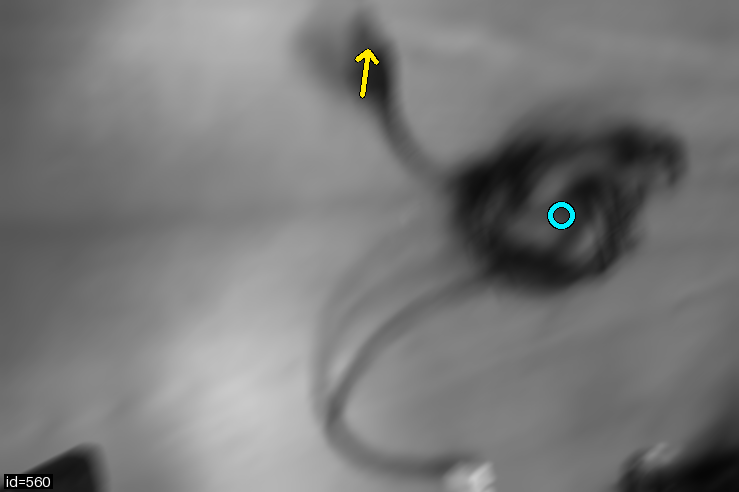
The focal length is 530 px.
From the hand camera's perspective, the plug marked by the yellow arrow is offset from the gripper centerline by 6.7 cm up.
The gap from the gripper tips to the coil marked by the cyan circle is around 25.6 cm.
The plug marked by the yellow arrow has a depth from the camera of 21.1 cm.
